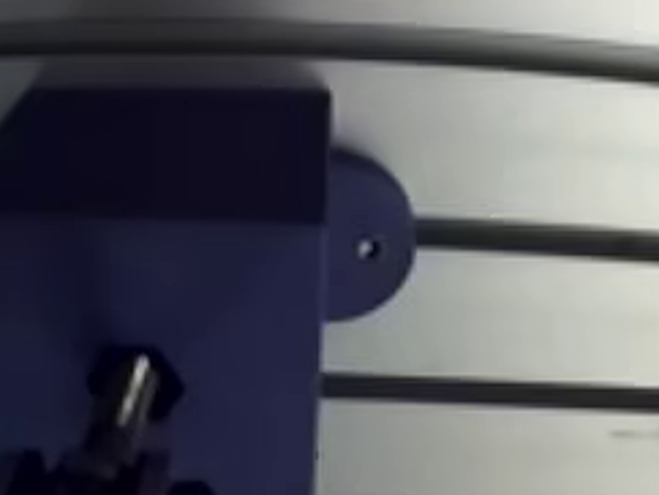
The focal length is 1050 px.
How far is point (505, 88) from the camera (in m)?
0.238
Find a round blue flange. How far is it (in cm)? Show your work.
Position in the image: (366, 208)
Edges: (369, 312), (372, 162)
Size in pixels = sqrt((372 - 369)^2 + (312 - 162)^2) = 150 px
True size ≈ 3.8 cm
Depth = focal length * true size / size in pixels = 1050 * 3.8 / 150 = 26.6 cm
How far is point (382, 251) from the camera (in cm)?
25.5
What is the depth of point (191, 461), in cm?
22.0
